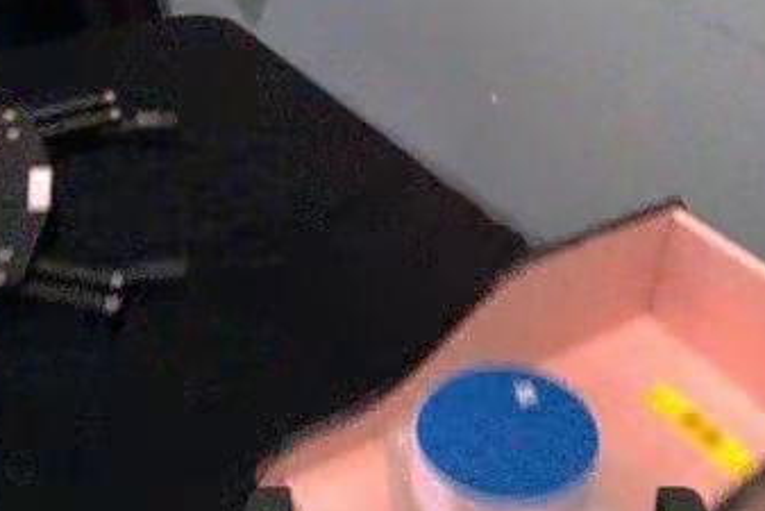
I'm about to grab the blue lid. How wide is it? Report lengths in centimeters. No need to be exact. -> about 5 cm
